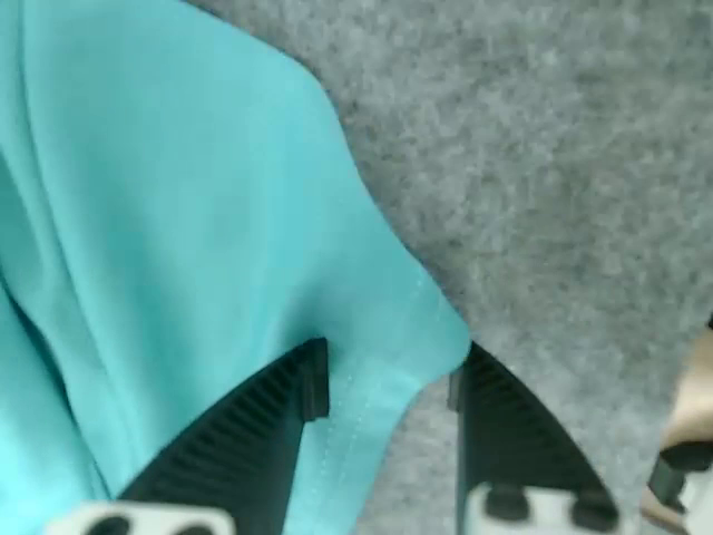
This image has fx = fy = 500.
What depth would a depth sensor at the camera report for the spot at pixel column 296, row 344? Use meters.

0.122

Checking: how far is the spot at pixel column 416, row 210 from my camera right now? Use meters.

0.111

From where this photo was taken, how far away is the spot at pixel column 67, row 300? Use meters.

0.124

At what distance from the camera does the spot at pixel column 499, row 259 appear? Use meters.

0.116

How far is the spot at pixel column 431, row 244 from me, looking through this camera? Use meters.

0.114

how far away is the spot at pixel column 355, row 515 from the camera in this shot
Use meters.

0.144

